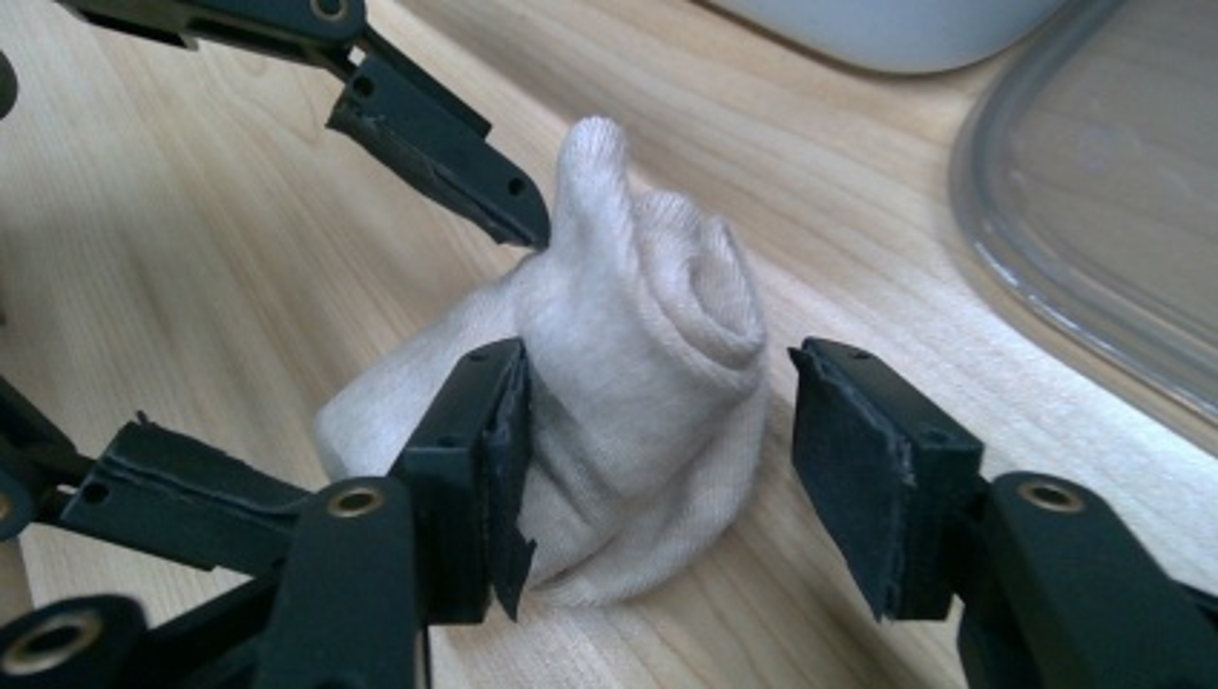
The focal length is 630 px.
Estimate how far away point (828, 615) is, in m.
0.100
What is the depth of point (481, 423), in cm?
6.6
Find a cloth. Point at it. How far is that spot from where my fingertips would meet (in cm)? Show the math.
Where the fingertips would meet: pixel (657, 380), depth ≈ 11.2 cm
Cloth: pixel (627, 305), depth ≈ 7.4 cm
Ahead = object depth − fingertip depth = 7.4 − 11.2 = -3.8 cm
Right of the fingertips ≈ -0.7 cm
Down from the fingertips ≈ -1.1 cm
Straight-line distance = √(ahead² + right² + down²) = √((-3.8)² + (-0.7)² + (-1.1)²) = 4.0 cm
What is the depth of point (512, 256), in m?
0.146
